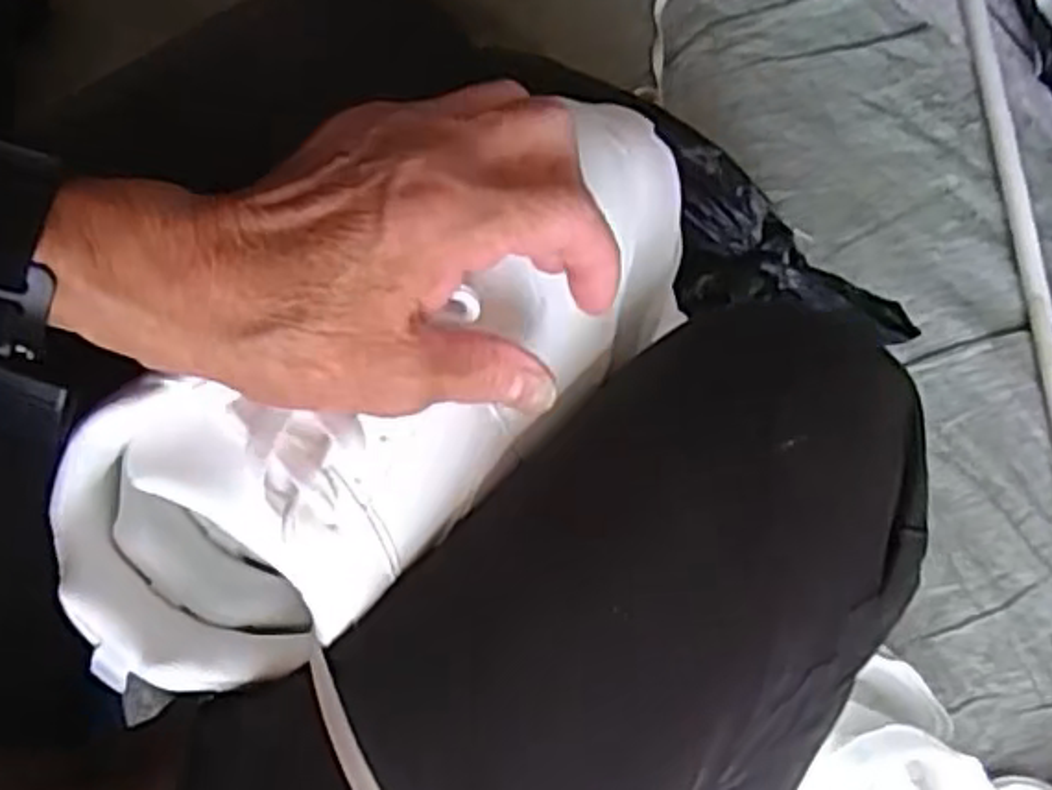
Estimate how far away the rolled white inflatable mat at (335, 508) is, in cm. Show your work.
Endpoints: (58, 601), (681, 193)
Physical size ≈ 25.5 cm
Apparent size = √((681 - 58)² + (601 - 193)²) = 745 px
Focal length ≈ 1040 px
Depth = focal length · physical size / apparent size = 1040 · 25.5 / 745 = 35.6 cm
